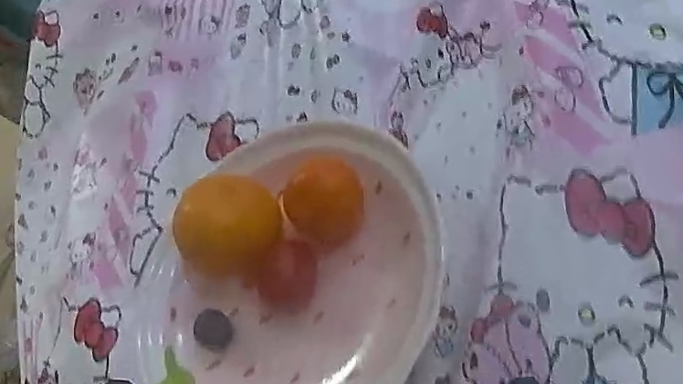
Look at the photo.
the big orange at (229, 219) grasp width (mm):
59
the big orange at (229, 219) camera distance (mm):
301
